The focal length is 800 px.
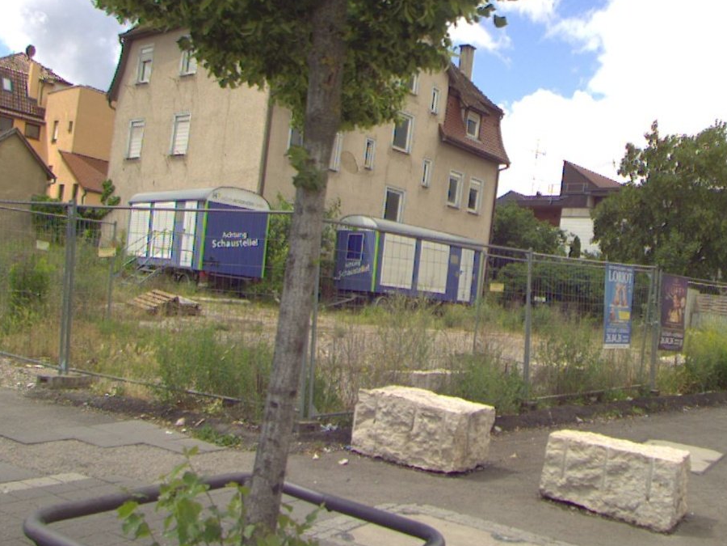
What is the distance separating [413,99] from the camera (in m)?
4.35

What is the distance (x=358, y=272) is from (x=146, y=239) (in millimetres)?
6868

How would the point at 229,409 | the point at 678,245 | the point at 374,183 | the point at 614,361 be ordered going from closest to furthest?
the point at 229,409 < the point at 614,361 < the point at 374,183 < the point at 678,245

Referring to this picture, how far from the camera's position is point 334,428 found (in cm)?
764

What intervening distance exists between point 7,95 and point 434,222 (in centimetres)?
4237

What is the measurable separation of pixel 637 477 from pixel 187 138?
27.8 meters

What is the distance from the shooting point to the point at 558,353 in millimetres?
10466

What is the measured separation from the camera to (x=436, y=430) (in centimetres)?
653

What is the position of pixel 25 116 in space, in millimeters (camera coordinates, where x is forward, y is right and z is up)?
(62855, -24931, 11121)

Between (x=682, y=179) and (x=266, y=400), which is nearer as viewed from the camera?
(x=266, y=400)

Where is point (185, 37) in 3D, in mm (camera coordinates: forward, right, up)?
(3191, -672, 862)

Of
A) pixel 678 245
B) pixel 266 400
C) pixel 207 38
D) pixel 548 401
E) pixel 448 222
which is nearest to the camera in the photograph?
pixel 207 38

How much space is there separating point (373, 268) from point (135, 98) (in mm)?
14034

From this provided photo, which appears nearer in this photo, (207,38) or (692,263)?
(207,38)

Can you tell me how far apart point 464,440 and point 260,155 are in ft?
72.9

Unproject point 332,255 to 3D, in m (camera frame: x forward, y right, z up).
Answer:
(2.91, -0.10, 0.06)

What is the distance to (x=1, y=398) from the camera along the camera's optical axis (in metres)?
8.35

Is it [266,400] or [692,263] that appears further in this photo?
[692,263]

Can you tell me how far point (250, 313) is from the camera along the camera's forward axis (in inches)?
842

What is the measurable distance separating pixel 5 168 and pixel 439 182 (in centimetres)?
1916

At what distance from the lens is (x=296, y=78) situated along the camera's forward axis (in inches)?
143

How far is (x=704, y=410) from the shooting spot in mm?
11502

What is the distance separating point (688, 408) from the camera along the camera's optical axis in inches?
455
